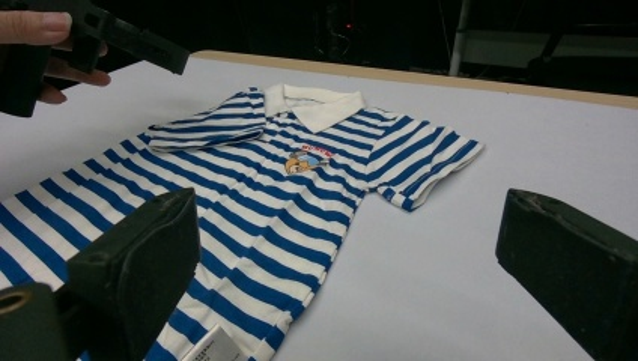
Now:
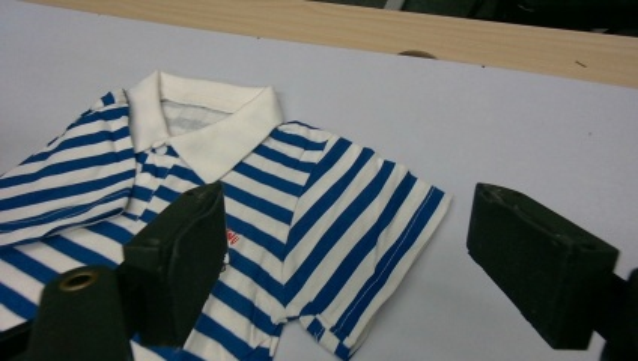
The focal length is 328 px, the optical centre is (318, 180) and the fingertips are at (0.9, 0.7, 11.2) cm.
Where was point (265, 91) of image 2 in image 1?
[355, 92]
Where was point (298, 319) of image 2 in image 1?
[376, 189]
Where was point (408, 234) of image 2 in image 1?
[454, 158]
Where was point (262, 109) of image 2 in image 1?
[353, 99]
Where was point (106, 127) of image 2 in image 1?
[249, 101]
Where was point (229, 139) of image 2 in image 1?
[330, 112]
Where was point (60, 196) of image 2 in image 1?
[216, 129]
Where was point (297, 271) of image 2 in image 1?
[376, 170]
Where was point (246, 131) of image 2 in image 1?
[341, 109]
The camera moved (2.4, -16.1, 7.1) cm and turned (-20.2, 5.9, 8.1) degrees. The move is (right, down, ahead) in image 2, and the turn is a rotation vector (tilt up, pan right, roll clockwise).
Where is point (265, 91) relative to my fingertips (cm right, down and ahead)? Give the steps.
Same point in image 1: (355, 92)
Lens distortion: small
With the camera's turn undone = (355, 92) rotated by (20.2, -5.9, -8.1) degrees = (300, -53)
Parallax in y = -53 - 91 = -144 px
Pixels from centre = -53 - 180 = -233 px
Depth = (focal length * move down - pixels from centre * move ahead) / parallax = (328 * (-16.1) - (-233) * 7.1) / (-144) = (-5280.8 - (-1654.3)) / (-144) = -3626.5 / (-144) = 25.2 cm
Right of the camera = (x - centre x) * depth / focal length = (265 - 318) * 25.2 / 328 = -4.1 cm
Down from the camera = (y - centre y) * depth / focal length = (91 - 180) * 25.2 / 328 = -6.8 cm
Offset = (right, down, depth) - fingertips = (-4.1, -6.8, 25.2) - (0.9, 0.7, 11.2) = (-5.0, -7.5, 14.0) cm
Between the fingers? no
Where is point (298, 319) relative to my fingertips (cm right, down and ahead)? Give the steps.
Same point in image 1: (376, 189)
Lens distortion: small
With the camera's turn undone = (376, 189) rotated by (20.2, -5.9, -8.1) degrees = (336, 64)
Parallax in y = 64 - 319 = -255 px
Pixels from centre = 64 - 180 = -116 px
Depth = (focal length * move down - pixels from centre * move ahead) / parallax = (328 * (-16.1) - (-116) * 7.1) / (-255) = (-5280.8 - (-823.6)) / (-255) = -4457.2 / (-255) = 17.5 cm
Right of the camera = (x - centre x) * depth / focal length = (298 - 318) * 17.5 / 328 = -1.1 cm
Down from the camera = (y - centre y) * depth / focal length = (319 - 180) * 17.5 / 328 = 7.4 cm
Offset = (right, down, depth) - fingertips = (-1.1, 7.4, 17.5) - (0.9, 0.7, 11.2) = (-2.0, 6.7, 6.3) cm
Between the fingers? no
